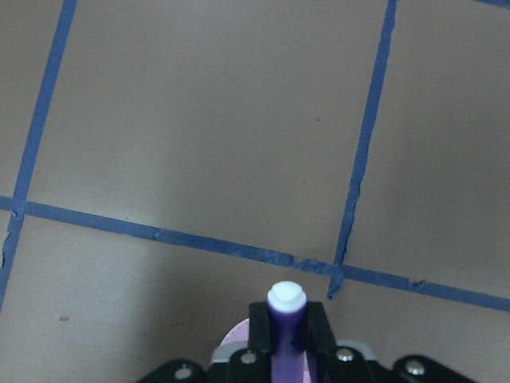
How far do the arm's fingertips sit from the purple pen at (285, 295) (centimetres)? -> Approximately 1.7 cm.
